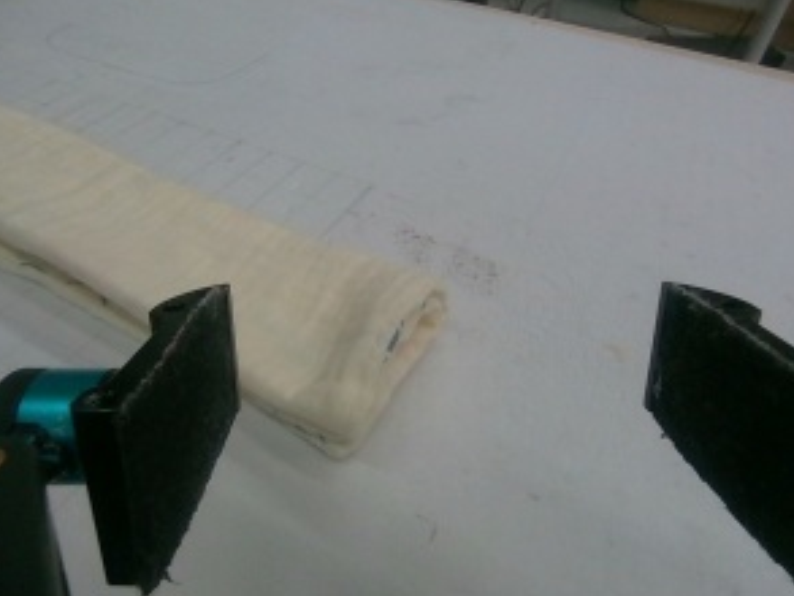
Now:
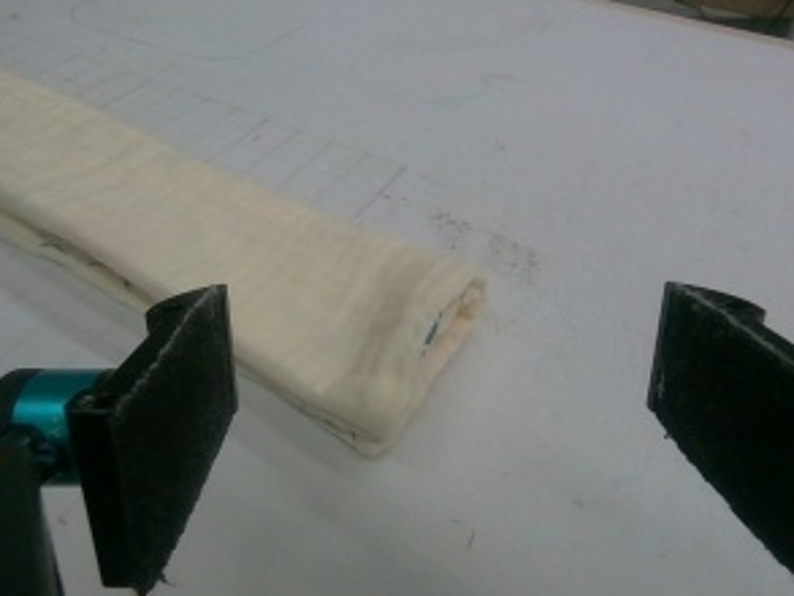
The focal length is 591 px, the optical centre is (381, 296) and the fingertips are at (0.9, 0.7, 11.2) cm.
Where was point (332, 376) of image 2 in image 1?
[301, 383]
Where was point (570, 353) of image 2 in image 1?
[527, 358]
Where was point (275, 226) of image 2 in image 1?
[247, 243]
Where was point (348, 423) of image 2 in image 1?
[316, 427]
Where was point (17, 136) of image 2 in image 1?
out of view
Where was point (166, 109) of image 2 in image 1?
[142, 133]
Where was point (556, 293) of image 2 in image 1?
[515, 302]
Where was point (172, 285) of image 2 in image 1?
[148, 300]
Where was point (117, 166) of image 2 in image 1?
[95, 188]
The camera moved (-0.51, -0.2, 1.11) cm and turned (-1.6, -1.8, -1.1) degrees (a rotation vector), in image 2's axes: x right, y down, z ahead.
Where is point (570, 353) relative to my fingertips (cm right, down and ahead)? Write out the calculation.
Match in image 1: (527, 358)
Lens distortion: small
Without the rotation = (527, 358) rotated by (1.6, 1.8, 1.1) degrees = (545, 345)
Shift in x = 545 - 570 = -25 px
Pixels from centre = 545 - 381 = 164 px
Depth = (focal length · move right - pixels from centre · move ahead) / shift = (591 · (-0.51) - 164 · 1.11) / (-25) = (-301.41 - 182.04) / (-25) = -483.45 / (-25) = 19.3 cm
Right of the camera = (x - centre x) · depth / focal length = (570 - 381) · 19.3 / 591 = 6.2 cm
Down from the camera = (y - centre y) · depth / focal length = (353 - 296) · 19.3 / 591 = 1.9 cm
Offset = (right, down, depth) - fingertips = (6.2, 1.9, 19.3) - (0.9, 0.7, 11.2) = (5.3, 1.2, 8.1) cm
Would the fingertips close on that exact spot? no
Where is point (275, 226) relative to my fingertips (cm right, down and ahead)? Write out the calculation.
Match in image 1: (247, 243)
Lens distortion: small
Without the rotation = (247, 243) rotated by (1.6, 1.8, 1.1) degrees = (267, 224)
Shift in x = 267 - 275 = -8 px, too small to triangulate
Estimated depth ≈ 21.2 cm
Right of the camera = (x - centre x) · depth / focal length = (275 - 381) · 21.2 / 591 = -3.8 cm
Down from the camera = (y - centre y) · depth / focal length = (226 - 296) · 21.2 / 591 = -2.5 cm
Offset = (right, down, depth) - fingertips = (-3.8, -2.5, 21.2) - (0.9, 0.7, 11.2) = (-4.7, -3.2, 10.0) cm
Would the fingertips close on that exact spot? no
